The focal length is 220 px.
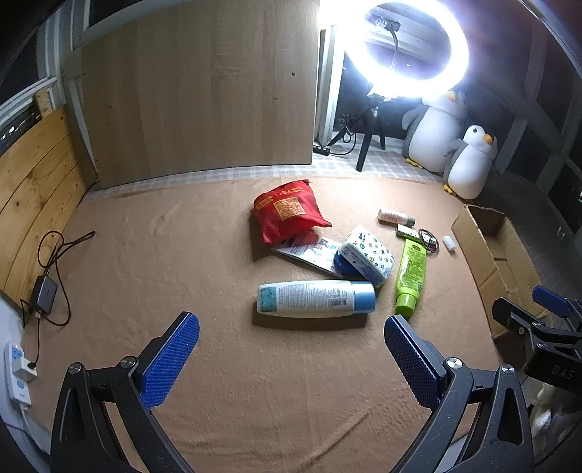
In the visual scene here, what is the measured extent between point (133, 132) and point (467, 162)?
0.79 metres

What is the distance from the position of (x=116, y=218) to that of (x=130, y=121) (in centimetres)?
22.2

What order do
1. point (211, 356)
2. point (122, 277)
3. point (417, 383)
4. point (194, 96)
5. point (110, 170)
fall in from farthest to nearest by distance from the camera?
point (110, 170), point (194, 96), point (122, 277), point (211, 356), point (417, 383)

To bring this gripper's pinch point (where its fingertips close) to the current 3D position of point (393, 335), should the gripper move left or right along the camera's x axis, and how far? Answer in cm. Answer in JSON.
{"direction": "right", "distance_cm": 5.0}

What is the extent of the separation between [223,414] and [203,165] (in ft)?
1.54

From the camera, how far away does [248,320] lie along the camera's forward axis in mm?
261

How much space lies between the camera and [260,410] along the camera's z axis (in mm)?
194

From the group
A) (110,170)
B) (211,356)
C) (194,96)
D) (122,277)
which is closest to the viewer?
(211,356)

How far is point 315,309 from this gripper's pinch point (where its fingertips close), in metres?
0.13

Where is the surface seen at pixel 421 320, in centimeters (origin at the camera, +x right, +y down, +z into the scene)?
(18.2, 10.1, 26.7)

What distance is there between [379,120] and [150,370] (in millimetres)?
620

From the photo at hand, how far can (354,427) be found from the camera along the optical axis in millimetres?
182

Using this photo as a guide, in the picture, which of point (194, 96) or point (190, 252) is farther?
point (194, 96)

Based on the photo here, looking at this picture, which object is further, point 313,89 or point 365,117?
point 365,117

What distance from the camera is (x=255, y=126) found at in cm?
41.4

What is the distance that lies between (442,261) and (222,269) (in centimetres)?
36.6

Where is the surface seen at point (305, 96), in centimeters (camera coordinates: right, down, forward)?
(2.5, -30.9, 38.3)

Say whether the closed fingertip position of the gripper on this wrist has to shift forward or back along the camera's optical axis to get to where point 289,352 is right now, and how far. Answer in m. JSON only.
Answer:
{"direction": "forward", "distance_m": 0.109}

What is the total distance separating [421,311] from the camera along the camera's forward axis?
0.28 metres

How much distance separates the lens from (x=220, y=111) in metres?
0.38

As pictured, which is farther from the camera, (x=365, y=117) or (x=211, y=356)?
(x=365, y=117)

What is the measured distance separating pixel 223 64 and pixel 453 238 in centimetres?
57.7

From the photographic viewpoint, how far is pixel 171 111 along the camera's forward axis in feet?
1.16

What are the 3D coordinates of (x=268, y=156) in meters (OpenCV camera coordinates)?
(-0.054, -0.201, 0.464)

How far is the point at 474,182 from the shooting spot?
404 millimetres

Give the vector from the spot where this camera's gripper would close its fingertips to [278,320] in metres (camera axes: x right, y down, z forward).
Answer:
(-0.017, 0.054, 0.133)

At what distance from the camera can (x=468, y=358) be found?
22.3 centimetres
